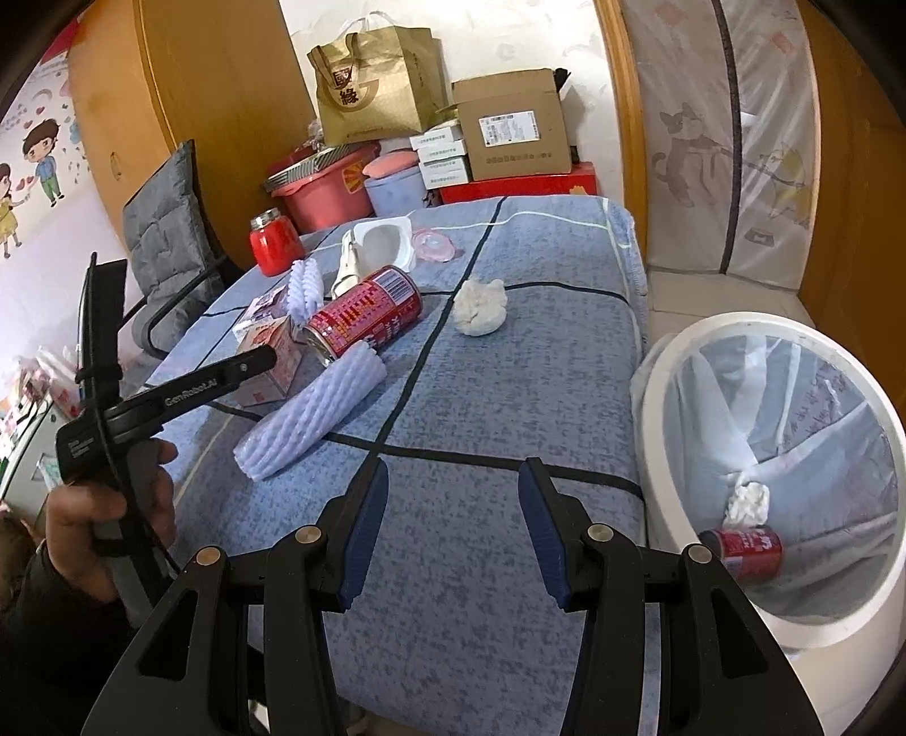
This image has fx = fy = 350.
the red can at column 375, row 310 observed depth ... 25 cm.
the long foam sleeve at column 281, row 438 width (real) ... 3 cm.
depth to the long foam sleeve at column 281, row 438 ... 19 cm.
